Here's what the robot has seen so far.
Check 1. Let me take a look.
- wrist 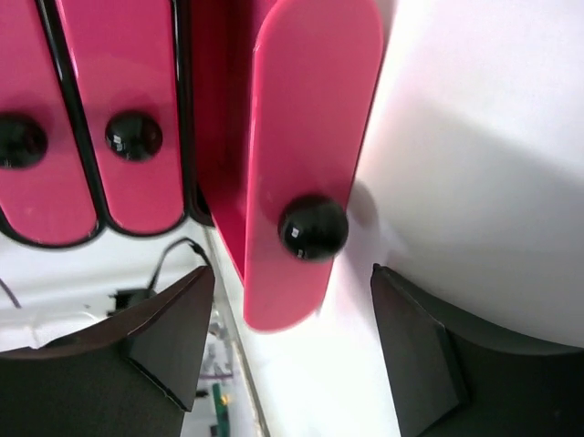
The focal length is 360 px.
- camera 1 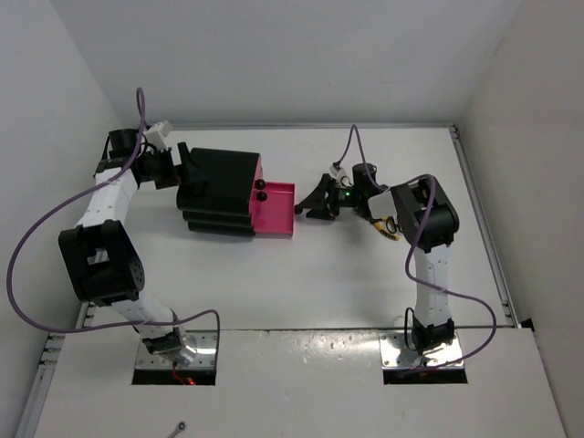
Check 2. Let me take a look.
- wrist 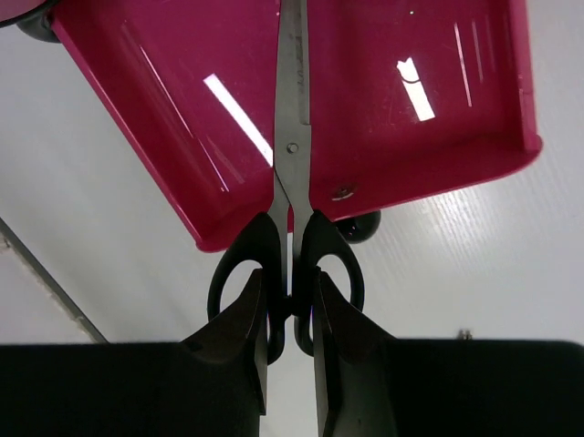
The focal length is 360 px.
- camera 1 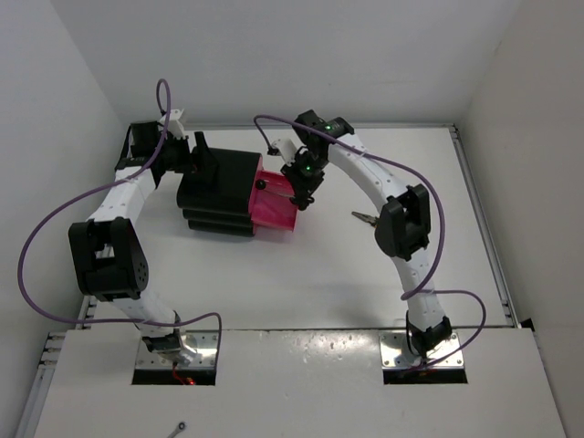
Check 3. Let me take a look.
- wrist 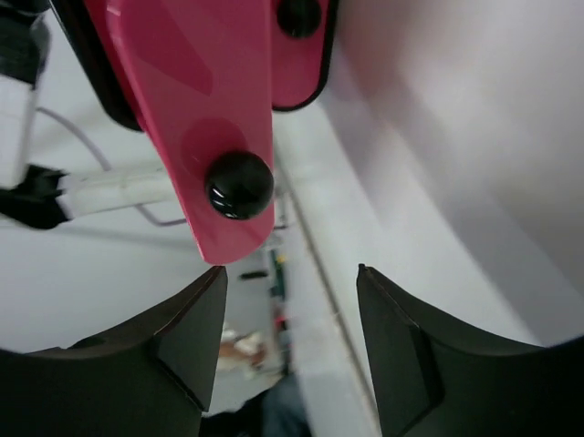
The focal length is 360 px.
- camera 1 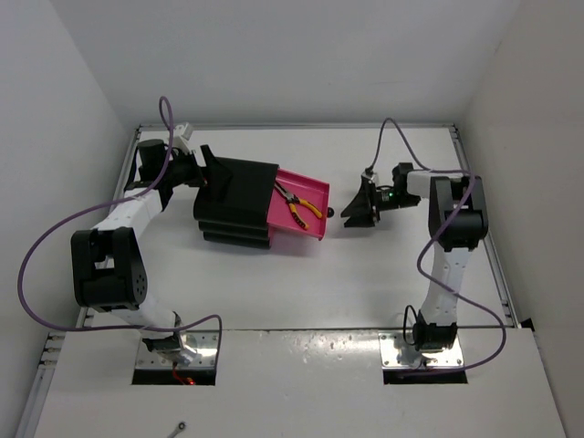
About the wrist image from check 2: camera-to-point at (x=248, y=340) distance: 7.5cm.
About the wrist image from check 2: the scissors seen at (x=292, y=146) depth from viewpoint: 13.1cm.
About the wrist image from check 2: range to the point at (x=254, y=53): 23.0cm.
